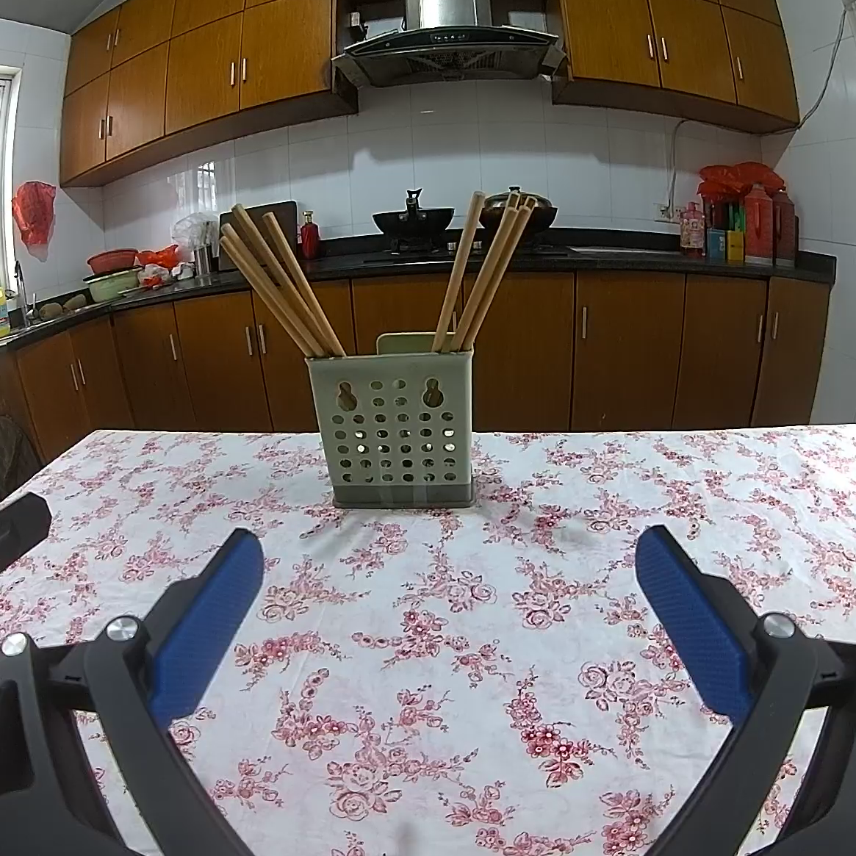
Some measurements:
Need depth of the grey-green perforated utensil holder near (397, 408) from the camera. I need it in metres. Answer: Maybe 0.364 m.
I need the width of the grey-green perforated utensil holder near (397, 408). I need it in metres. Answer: Probably around 0.129 m.
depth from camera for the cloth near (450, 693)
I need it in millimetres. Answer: It's about 222 mm away.
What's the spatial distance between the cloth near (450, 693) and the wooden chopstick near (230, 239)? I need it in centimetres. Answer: Around 32.4 cm, point to point.
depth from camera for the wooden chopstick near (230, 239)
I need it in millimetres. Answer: It's about 272 mm away.
